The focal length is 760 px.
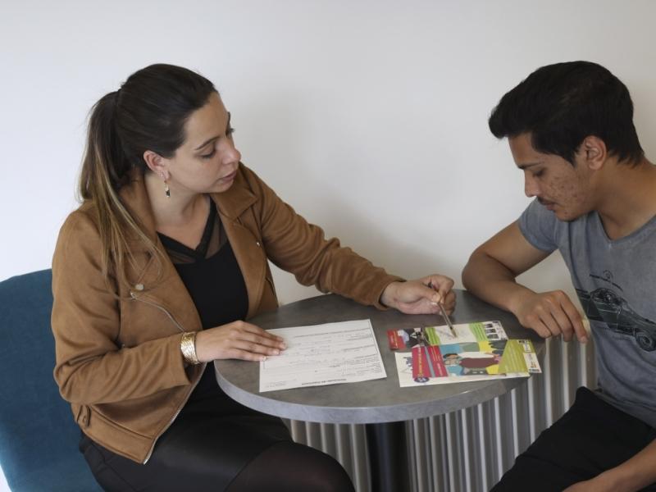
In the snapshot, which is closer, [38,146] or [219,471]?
[219,471]

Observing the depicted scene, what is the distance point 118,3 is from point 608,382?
5.45 feet

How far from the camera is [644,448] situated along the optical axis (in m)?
1.46

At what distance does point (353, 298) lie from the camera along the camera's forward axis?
1.94 meters

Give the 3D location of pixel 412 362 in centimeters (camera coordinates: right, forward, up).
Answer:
(17, 155, -24)

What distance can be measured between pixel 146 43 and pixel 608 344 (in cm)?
150

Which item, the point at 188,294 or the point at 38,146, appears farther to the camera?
the point at 38,146

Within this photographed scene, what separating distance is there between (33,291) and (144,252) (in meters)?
0.44

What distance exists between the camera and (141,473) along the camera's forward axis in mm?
1714

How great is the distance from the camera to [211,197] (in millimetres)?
1944

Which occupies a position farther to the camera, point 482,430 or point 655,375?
point 482,430

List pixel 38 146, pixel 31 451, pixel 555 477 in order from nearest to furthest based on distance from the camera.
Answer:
pixel 555 477 < pixel 31 451 < pixel 38 146

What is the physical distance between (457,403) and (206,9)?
1365mm

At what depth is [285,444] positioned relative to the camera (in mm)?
1693

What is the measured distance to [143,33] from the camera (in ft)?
7.20

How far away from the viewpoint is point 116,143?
70.9 inches

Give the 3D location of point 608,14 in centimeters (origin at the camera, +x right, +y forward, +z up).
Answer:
(75, 203, 62)

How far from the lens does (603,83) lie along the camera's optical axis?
1.51 metres

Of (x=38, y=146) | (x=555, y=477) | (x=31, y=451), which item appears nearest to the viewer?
(x=555, y=477)

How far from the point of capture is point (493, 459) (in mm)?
2326

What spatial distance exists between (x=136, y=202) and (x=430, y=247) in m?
0.91

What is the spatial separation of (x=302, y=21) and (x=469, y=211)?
730mm

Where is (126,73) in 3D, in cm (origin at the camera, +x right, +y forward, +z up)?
(-59, 222, 51)
